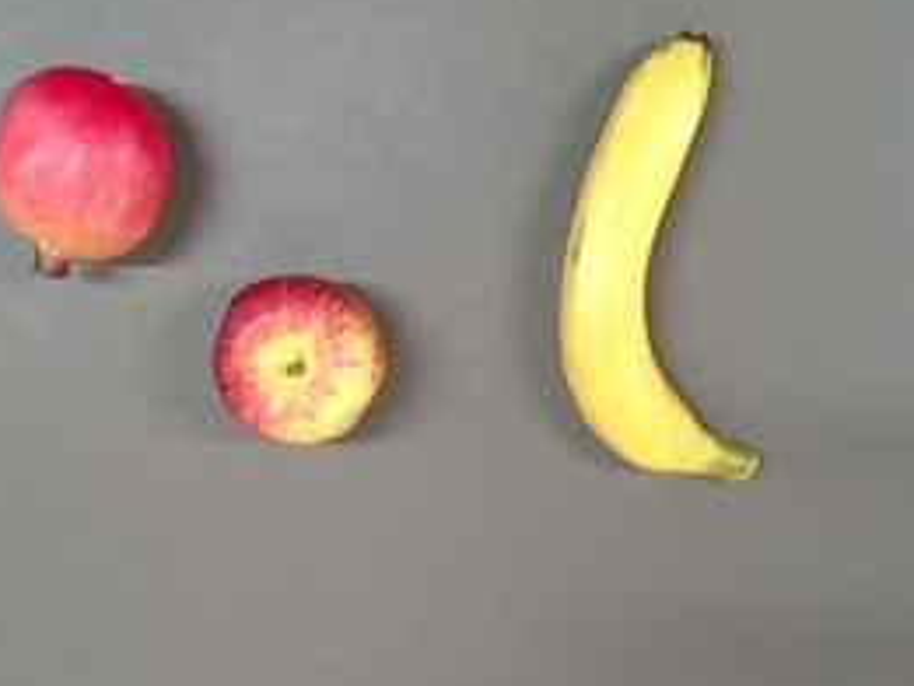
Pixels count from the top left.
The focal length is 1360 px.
Suppose the red-yellow apple seen at x=299, y=358 is moved to where the banana seen at x=632, y=411 now sits. Which way does it go in the image, left or right? Answer in JSON.
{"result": "right"}

Does a push to the right in the image carry the red-yellow apple seen at x=299, y=358 away from or toward the banana seen at x=632, y=411? Answer in JSON.
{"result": "toward"}

